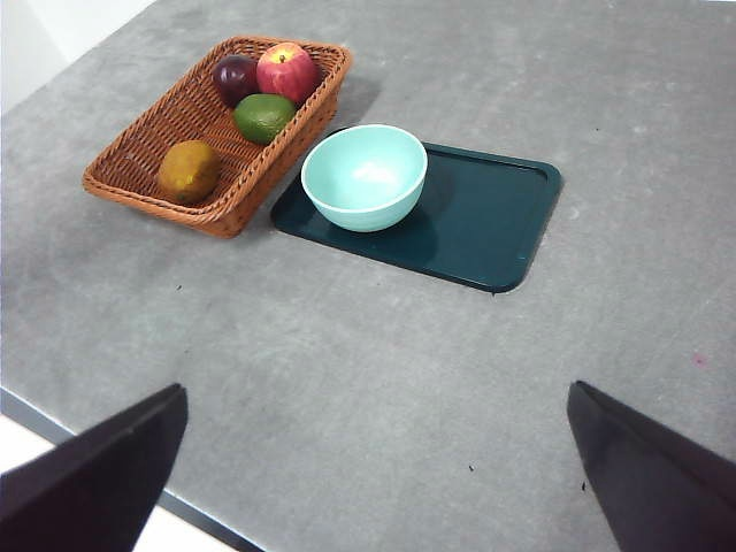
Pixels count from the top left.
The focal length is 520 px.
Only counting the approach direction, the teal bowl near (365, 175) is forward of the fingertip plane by four hundred thirty-one millimetres.
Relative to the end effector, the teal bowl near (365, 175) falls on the left.
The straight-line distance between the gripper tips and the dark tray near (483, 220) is three hundred ninety-three millimetres.
